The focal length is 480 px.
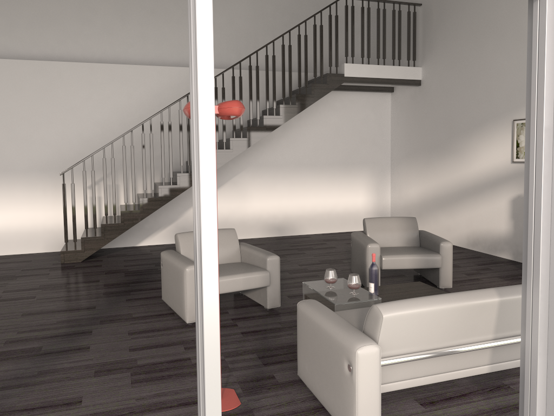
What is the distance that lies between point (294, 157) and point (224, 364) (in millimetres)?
5782

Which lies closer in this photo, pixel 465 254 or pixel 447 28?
pixel 465 254

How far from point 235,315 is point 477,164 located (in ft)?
15.2

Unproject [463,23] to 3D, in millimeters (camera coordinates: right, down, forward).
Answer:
(2875, -2555, 7395)

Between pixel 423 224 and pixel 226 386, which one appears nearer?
pixel 226 386

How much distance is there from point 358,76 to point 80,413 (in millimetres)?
6667

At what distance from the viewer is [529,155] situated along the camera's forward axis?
2200mm

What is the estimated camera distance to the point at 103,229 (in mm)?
6933

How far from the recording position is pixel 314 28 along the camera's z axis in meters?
7.77

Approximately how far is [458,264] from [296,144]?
145 inches

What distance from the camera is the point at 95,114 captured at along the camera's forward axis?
7729mm

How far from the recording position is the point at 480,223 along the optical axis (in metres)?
7.20

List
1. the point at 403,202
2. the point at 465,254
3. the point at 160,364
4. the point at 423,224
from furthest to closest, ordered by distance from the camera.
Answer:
the point at 403,202
the point at 423,224
the point at 465,254
the point at 160,364

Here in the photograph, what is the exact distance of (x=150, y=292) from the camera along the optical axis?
17.2 ft

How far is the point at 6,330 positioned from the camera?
4147 mm

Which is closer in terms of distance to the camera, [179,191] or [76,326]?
[76,326]

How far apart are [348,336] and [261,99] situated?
6.58 metres

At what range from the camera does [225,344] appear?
12.4 feet

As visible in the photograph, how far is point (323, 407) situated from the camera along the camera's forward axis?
111 inches

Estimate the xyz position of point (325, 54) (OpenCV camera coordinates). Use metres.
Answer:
(1.02, -2.80, 10.00)

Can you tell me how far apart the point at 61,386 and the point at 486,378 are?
278 cm

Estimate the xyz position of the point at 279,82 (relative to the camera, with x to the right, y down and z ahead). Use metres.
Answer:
(0.04, -1.94, 8.68)

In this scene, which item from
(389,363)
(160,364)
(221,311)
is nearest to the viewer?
(389,363)
